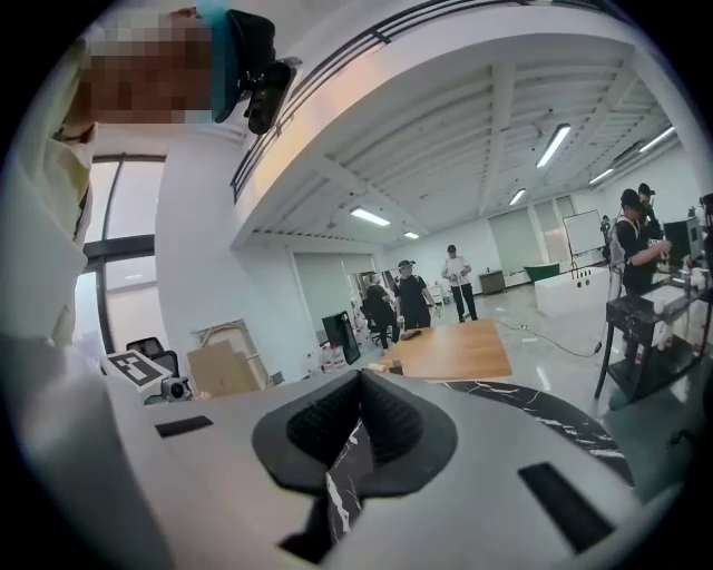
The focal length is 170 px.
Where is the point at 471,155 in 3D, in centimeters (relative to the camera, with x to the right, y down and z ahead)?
(180.3, -209.3, 199.5)

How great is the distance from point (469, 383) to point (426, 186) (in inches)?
133.32

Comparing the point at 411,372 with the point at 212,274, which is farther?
the point at 212,274

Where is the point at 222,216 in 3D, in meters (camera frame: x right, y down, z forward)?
(-2.518, -1.267, 2.456)

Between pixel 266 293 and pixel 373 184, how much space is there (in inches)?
107.65

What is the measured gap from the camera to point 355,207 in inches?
99.11

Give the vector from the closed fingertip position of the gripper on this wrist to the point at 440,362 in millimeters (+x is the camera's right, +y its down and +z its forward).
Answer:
(647, 556, 1080)

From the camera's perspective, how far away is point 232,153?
8.514ft

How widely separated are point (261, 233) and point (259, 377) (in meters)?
2.637

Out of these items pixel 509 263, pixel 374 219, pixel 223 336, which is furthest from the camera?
pixel 509 263

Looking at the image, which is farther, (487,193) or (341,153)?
(487,193)

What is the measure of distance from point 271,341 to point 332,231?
2876 millimetres

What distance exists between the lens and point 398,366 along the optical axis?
1.184m

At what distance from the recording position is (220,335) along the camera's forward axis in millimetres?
2088

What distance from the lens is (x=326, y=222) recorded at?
3.486m

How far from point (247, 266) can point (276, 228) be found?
92.8 centimetres

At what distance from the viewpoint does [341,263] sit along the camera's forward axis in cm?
480.5

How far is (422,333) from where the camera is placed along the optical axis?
6.501 ft

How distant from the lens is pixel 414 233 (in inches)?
210.92

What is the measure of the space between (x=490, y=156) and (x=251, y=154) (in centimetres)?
401.9

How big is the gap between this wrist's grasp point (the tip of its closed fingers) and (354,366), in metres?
3.553

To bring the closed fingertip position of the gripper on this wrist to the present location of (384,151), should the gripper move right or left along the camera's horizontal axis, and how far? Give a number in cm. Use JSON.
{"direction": "right", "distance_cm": 33.0}

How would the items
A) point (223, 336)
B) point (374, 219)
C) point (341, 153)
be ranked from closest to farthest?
point (341, 153)
point (223, 336)
point (374, 219)

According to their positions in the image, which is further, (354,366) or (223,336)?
(354,366)

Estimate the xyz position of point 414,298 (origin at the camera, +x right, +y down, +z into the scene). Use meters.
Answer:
(0.862, 0.210, 2.532)

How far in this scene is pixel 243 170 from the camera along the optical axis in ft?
7.534

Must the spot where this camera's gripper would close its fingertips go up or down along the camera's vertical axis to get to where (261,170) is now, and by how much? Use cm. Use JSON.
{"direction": "up", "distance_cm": 143.1}
